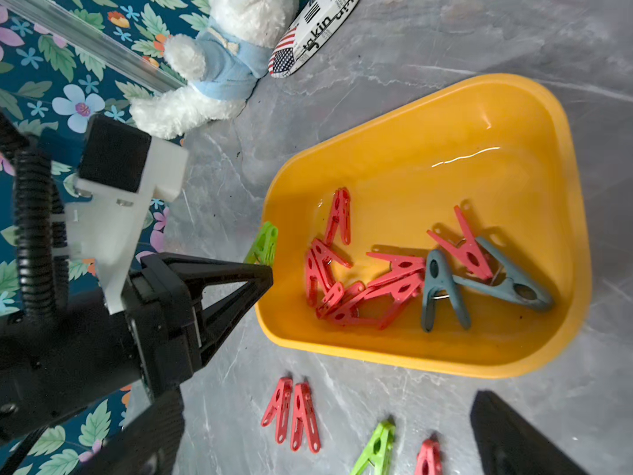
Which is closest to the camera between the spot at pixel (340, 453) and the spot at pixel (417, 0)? spot at pixel (340, 453)
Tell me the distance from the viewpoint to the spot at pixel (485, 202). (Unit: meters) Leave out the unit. 0.222
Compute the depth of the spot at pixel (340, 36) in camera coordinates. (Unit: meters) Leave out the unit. 0.380
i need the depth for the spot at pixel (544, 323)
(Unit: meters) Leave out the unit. 0.178
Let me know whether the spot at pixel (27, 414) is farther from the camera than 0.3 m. no
